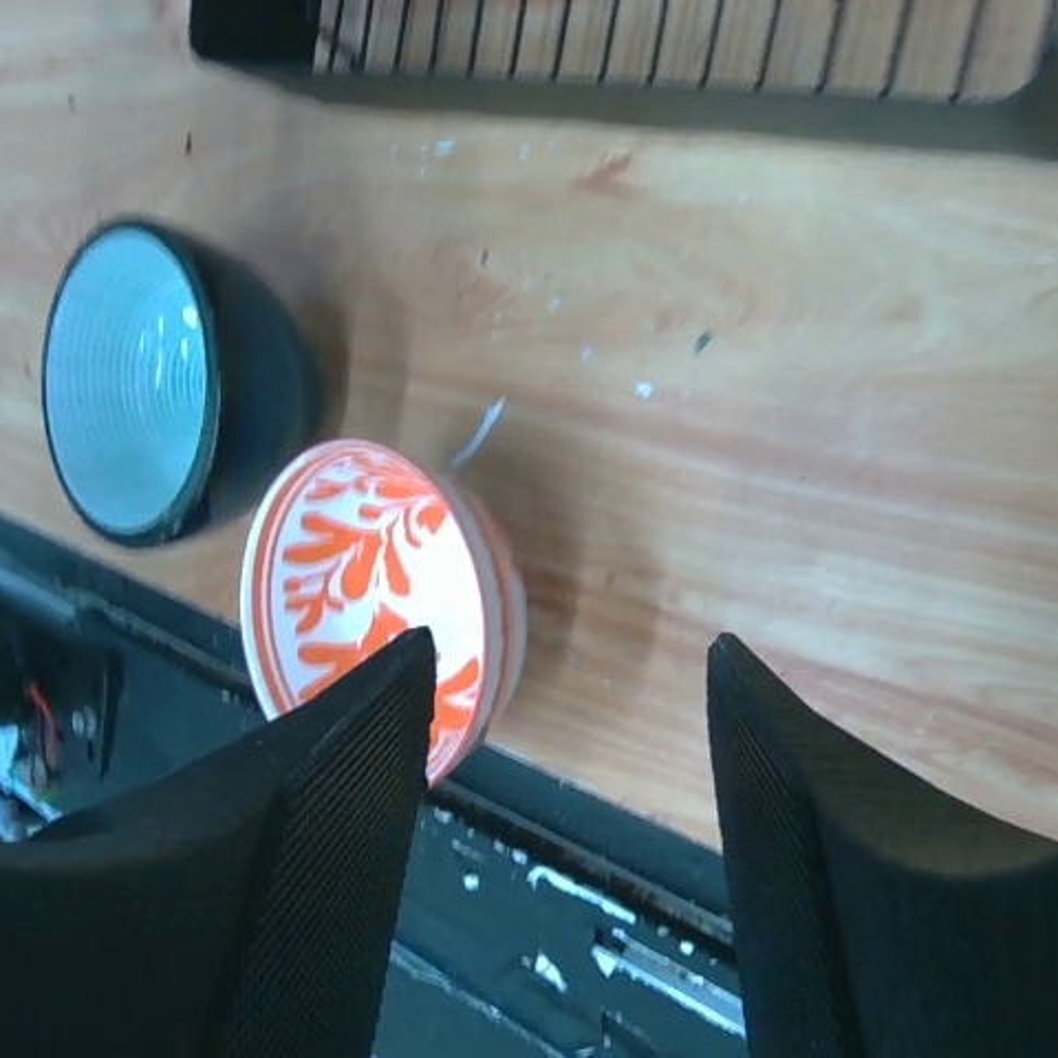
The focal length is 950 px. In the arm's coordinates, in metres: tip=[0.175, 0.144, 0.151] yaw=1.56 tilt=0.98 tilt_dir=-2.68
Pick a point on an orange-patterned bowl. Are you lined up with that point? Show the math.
Orange-patterned bowl: at (378, 552)
Going straight down, the gripper lands at: (869, 577)
Error right in the image: about -0.175 m
Error up in the image: about 0.001 m
Image right, in the arm's axes = (cos(yaw), sin(yaw)) = (cos(1.56), sin(1.56)) = (0.011, 1.000)
Image up, in the arm's axes = (-sin(yaw), cos(yaw)) = (-1.000, 0.011)
Move = error right * image right + error up * image up = -0.175 * (0.011, 1.000) + 0.001 * (-1.000, 0.011) = (-0.003, -0.175) m
New position = tip + move = (0.175, 0.144) + (-0.003, -0.175) = (0.172, -0.031) m
Length of the move = sqrt((-0.003)^2 + (-0.175)^2) = 0.175 m
Lined up (within 0.02 m)? 0.175 >= 0.02, so no
